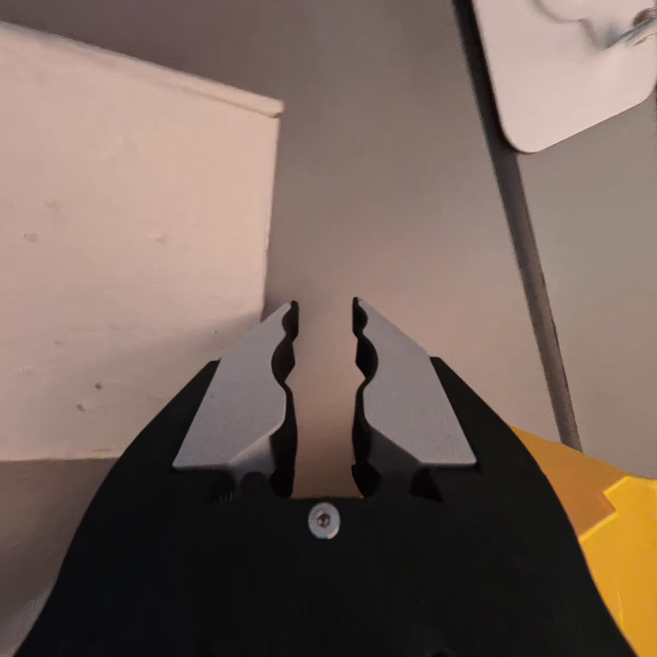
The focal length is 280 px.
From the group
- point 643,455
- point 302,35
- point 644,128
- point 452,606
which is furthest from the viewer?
point 643,455

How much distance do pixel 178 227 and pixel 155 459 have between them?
86 mm

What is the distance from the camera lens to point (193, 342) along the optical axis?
119mm

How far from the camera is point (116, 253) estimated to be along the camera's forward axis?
105 millimetres

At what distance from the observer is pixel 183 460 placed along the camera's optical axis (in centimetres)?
6.4

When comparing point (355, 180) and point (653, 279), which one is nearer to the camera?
point (355, 180)

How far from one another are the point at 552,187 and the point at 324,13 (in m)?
0.207

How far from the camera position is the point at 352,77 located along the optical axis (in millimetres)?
171

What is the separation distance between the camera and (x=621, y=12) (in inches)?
8.13

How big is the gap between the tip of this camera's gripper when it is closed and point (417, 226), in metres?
0.101

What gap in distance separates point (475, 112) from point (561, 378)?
24.4 cm

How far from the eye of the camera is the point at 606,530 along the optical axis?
0.194 meters

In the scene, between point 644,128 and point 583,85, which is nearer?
point 583,85

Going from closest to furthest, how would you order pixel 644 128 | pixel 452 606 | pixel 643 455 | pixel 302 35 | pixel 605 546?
pixel 452 606
pixel 302 35
pixel 605 546
pixel 644 128
pixel 643 455

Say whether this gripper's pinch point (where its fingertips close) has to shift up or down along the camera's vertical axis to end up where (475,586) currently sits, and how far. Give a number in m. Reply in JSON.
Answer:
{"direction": "down", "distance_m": 0.053}

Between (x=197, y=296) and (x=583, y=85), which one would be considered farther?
(x=583, y=85)

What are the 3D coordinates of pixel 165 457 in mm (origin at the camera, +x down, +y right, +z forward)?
(30, -38, 65)

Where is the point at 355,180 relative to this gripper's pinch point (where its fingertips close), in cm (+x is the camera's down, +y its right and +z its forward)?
(-8.5, 2.0, 2.9)

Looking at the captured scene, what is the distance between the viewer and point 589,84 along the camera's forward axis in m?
0.213

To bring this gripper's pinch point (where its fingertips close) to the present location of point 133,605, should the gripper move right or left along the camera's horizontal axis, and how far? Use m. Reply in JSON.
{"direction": "left", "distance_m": 0.027}

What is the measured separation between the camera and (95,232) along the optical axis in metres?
0.101

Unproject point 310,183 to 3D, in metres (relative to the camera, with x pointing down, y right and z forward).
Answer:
(-0.092, -0.011, 0.175)

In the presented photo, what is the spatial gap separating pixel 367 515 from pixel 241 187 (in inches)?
4.76

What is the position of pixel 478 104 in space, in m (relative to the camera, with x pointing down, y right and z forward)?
(-0.160, 0.107, 0.196)

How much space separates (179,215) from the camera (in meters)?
0.109

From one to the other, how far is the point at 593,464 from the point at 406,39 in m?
0.295
